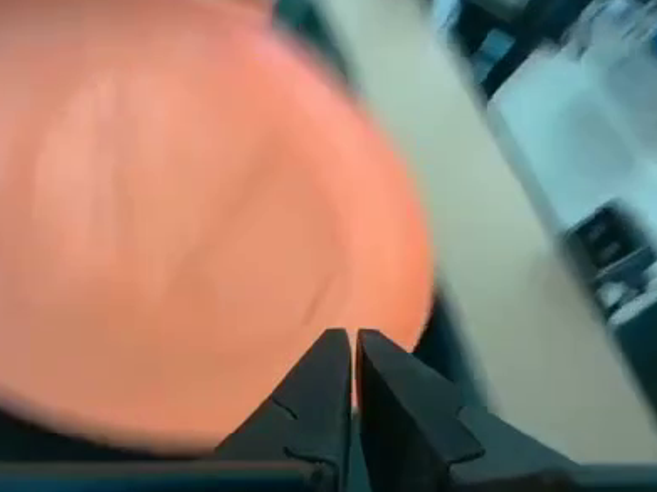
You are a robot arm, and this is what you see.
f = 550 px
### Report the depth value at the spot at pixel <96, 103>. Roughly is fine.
about 257 millimeters

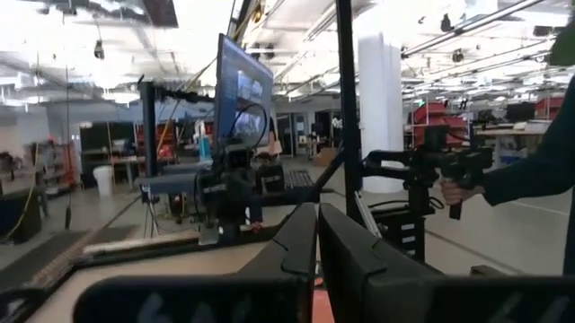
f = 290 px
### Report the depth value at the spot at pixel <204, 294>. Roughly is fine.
about 34 millimeters

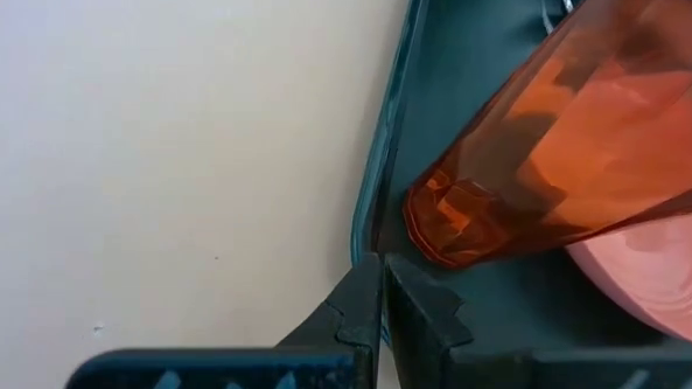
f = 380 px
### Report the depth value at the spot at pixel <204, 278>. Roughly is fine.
about 183 millimeters

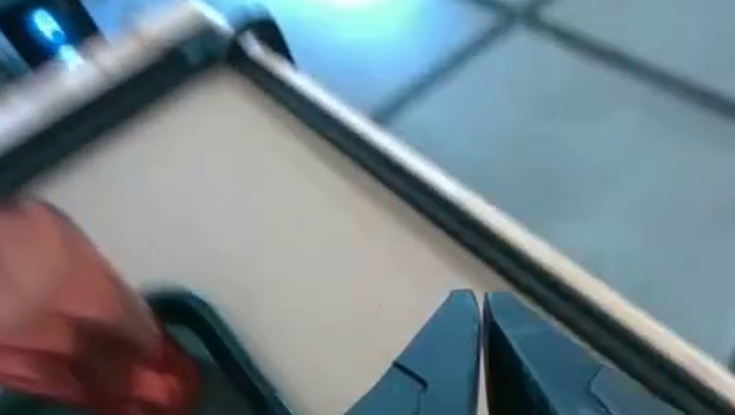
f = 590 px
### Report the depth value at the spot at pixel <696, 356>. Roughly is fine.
about 334 millimeters

